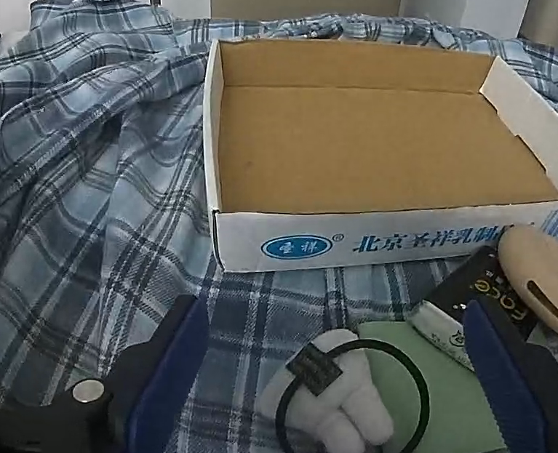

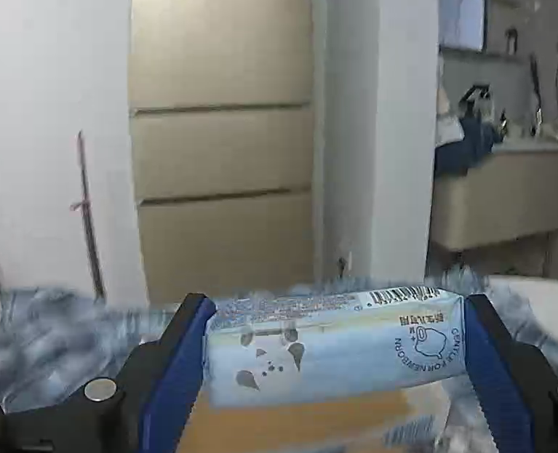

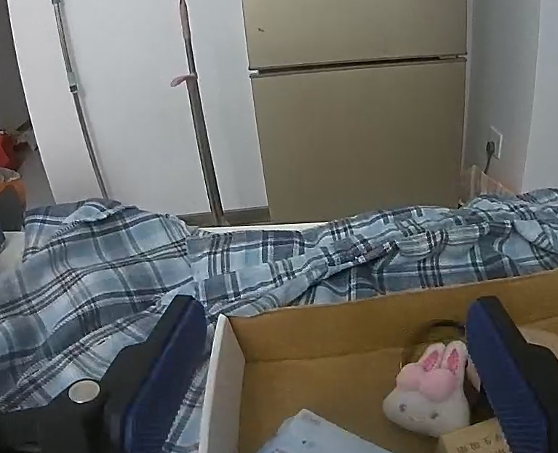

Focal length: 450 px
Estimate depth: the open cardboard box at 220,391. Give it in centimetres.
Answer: 20.6 centimeters
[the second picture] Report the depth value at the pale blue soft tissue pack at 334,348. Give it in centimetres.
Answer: 11.2 centimeters
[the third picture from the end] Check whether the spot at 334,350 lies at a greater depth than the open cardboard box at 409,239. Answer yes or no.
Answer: No
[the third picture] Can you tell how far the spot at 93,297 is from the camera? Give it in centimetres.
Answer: 28.9 centimeters
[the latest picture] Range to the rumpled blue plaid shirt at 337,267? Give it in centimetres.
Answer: 30.9 centimeters
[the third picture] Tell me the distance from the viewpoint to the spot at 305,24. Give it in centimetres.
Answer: 91.5 centimeters
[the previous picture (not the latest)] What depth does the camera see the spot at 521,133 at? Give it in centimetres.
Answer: 198.2 centimeters
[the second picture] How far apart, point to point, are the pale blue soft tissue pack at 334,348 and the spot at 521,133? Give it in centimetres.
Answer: 227.5 centimeters
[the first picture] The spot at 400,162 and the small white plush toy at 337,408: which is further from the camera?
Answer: The spot at 400,162
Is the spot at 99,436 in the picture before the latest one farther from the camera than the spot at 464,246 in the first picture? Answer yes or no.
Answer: No
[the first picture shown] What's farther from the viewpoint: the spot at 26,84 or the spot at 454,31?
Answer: The spot at 454,31
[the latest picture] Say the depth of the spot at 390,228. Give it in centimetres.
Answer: 32.2 centimeters
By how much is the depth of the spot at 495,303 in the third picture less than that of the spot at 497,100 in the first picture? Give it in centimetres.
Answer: 22.8 centimeters
